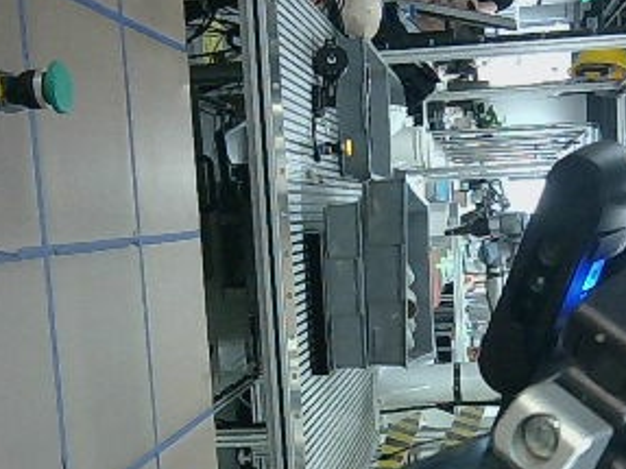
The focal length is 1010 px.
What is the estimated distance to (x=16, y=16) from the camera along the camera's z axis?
890mm

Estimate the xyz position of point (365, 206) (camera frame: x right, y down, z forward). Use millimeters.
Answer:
(111, -59, 2140)

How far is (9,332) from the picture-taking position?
836 millimetres

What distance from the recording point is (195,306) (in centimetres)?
132.9

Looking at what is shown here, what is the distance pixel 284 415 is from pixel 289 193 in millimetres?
429

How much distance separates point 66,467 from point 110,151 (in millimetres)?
340

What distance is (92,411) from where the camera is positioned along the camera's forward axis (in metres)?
0.987

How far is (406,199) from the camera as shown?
2.127m

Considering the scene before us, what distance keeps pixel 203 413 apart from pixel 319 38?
117.1 cm

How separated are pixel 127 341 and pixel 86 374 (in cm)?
11.9

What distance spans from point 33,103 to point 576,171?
583 millimetres

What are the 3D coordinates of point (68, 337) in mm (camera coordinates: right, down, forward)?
(-225, 95, 944)

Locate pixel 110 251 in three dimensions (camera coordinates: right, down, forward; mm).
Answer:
(-208, 19, 1062)

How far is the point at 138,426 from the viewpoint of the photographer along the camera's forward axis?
110.4 cm

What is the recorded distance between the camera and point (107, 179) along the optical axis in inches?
42.13

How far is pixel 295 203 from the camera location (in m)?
2.021

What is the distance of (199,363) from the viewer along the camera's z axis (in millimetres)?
1335

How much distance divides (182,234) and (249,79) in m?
0.654
